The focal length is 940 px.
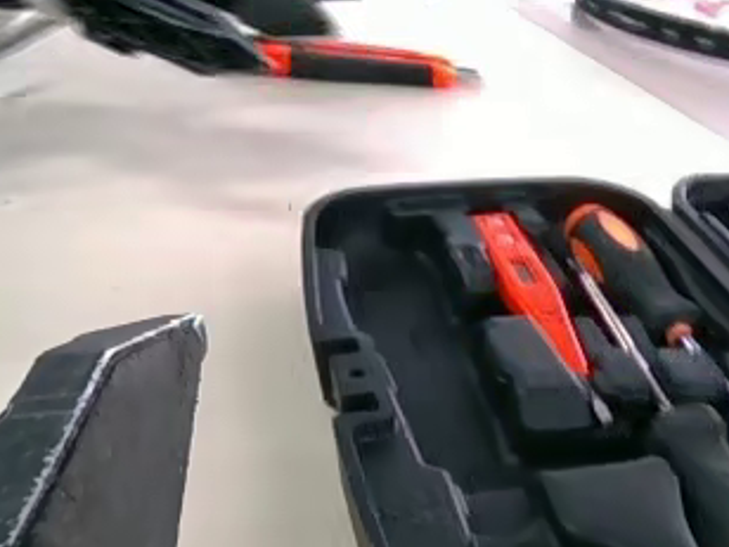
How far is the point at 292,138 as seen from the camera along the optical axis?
46.2 centimetres

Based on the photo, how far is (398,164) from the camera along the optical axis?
0.437 meters

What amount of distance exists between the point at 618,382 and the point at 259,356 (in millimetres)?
111

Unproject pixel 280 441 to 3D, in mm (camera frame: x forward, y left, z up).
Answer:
(255, 22, -46)

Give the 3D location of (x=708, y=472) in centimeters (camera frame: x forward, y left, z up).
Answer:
(22.1, -8.4, -4.9)

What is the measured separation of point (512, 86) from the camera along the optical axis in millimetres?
551

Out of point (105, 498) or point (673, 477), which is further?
point (673, 477)

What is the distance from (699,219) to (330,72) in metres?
0.247

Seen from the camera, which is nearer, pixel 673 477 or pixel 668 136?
pixel 673 477

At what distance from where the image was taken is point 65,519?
6.5 cm

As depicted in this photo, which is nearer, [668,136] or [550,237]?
[550,237]

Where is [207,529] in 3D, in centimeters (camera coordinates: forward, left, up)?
(22.4, 3.7, -6.1)

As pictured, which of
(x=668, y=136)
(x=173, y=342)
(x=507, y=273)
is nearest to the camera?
(x=173, y=342)

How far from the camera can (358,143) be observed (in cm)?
46.1

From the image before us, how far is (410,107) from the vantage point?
511 millimetres

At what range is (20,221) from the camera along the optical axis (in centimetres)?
37.5

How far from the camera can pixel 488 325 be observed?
10.95 inches

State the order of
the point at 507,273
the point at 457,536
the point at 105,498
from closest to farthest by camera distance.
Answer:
1. the point at 105,498
2. the point at 457,536
3. the point at 507,273

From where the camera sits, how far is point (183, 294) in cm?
33.0

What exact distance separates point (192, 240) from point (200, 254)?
0.012 metres

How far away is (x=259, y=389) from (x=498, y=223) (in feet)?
0.375

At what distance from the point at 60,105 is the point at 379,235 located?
0.232 metres
